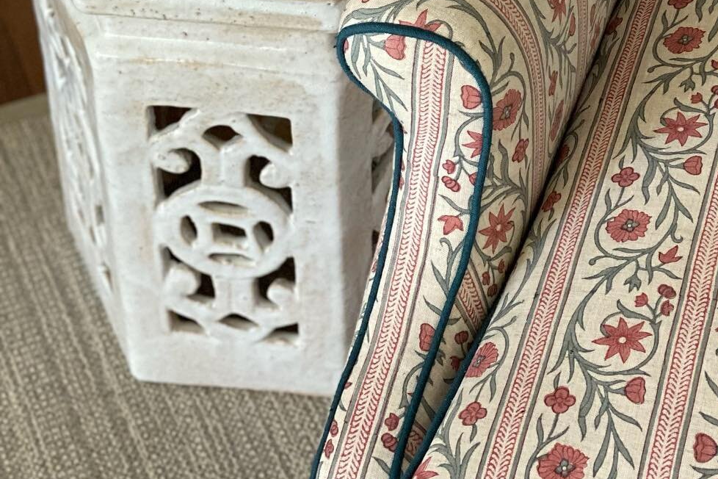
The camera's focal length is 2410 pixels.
Taking depth into account, what's the distance between the spot at pixel (x=296, y=431) and the spot at pixel (x=211, y=366)? Answer in a sentence.
Measured point to point, the spot at pixel (x=296, y=431) and the spot at pixel (x=211, y=366) are 8 centimetres apart.

Need depth of the pierced lattice carving located at (x=224, y=222) from the camera. Answer in a sentence.
The pierced lattice carving located at (x=224, y=222) lies at roughly 170 centimetres from the camera.

The spot at pixel (x=465, y=377) or the spot at pixel (x=211, y=366): which one is farther away from the camera? Answer in a sentence.
Of the spot at pixel (x=465, y=377) and the spot at pixel (x=211, y=366), the one sitting further away is the spot at pixel (x=211, y=366).

How far is the spot at pixel (x=48, y=334) to the pierced lattice carving located at (x=224, y=222)? Answer in a sentence.
The 3D distance between the spot at pixel (x=48, y=334) and the pierced lattice carving located at (x=224, y=222) comes to 25 centimetres.

what depth is the spot at pixel (x=296, y=431) at
Answer in a sentence.
The picture puts the spot at pixel (x=296, y=431) at a depth of 181 centimetres.

How far off is the spot at pixel (x=48, y=334) from whoever took this picture? Answer in a sentence.
In camera coordinates, the spot at pixel (x=48, y=334) has a depth of 187 centimetres.

